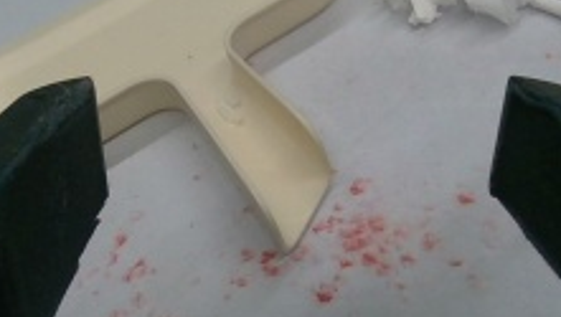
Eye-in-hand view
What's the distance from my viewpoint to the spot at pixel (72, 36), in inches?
10.5 in.
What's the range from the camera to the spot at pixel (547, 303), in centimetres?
14.2 cm.
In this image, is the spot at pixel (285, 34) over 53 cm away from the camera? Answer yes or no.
No.
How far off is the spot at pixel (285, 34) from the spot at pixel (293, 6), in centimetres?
1.3 cm.
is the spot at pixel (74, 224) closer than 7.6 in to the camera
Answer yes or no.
Yes.
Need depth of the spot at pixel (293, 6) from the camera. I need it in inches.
8.6 in.
